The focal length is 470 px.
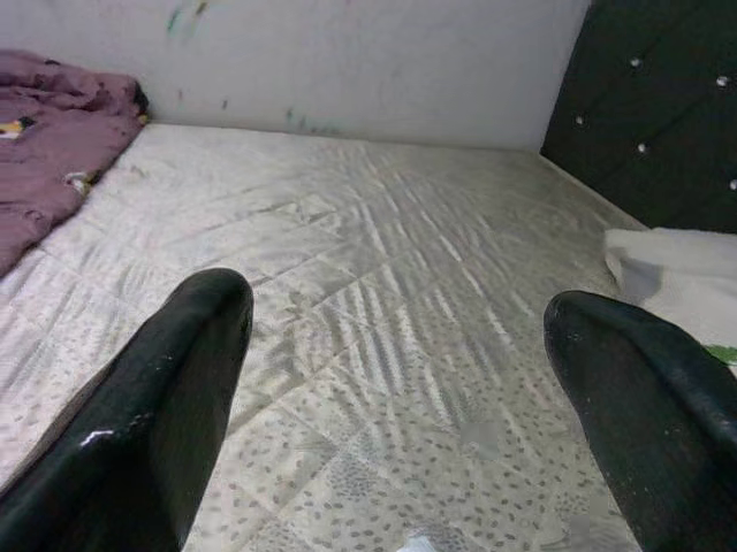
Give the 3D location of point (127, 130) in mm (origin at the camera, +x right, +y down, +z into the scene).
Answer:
(-598, -361, 1141)

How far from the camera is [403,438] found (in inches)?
20.33

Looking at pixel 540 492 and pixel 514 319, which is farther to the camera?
pixel 514 319

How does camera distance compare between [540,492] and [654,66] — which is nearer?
[540,492]

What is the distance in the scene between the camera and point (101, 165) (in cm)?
97.2

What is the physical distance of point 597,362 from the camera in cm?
8.3

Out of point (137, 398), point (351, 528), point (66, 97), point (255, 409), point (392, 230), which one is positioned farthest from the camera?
point (66, 97)

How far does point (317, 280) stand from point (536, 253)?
0.468 metres

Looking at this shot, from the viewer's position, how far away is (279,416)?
51.8cm

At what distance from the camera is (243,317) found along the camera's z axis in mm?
98

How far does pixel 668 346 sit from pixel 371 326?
60.9cm

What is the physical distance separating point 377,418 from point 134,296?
386 mm

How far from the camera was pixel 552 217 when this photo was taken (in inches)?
44.09

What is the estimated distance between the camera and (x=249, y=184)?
1023 millimetres

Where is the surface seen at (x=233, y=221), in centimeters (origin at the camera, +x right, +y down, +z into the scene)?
(-25.9, -10.5, 87.7)

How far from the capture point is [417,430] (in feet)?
1.734

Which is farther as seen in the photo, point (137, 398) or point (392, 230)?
point (392, 230)

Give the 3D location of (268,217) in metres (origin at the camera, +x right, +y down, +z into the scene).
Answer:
(-0.199, -0.115, 0.906)

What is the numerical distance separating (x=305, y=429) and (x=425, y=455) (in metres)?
0.132

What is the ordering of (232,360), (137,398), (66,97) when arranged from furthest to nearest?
(66,97)
(232,360)
(137,398)

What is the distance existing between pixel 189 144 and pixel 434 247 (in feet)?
2.300

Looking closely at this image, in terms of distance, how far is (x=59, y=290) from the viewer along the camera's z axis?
25.42 inches

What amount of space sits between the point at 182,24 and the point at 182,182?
0.509 metres
